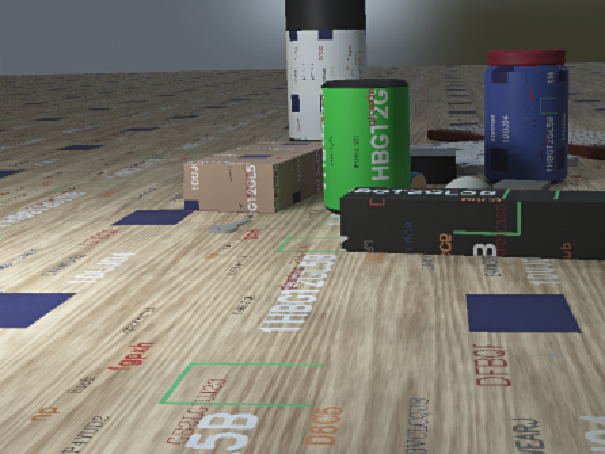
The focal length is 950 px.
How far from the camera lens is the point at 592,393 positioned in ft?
1.252

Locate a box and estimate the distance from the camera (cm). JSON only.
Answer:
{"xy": [254, 178], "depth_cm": 81.0}

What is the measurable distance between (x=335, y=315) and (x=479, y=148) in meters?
0.694

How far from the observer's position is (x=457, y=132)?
1.324 metres

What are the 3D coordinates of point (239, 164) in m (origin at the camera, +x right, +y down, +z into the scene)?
(-0.054, -0.053, 0.813)

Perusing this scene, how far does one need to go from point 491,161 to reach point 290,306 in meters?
0.459

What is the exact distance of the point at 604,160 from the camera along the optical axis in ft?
3.562

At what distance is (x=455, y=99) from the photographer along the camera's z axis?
226.3 centimetres

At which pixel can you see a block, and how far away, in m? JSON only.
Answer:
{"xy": [434, 164], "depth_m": 0.941}

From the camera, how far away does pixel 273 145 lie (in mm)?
952

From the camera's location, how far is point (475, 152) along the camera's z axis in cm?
111.5

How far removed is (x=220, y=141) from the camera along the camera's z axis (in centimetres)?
142.8

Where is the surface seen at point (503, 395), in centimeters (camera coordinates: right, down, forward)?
(8.1, 6.8, 38.4)

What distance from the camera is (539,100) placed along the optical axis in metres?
0.891

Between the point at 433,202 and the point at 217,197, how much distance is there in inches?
9.94

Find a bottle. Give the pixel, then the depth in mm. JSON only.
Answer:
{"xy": [322, 10], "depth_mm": 989}
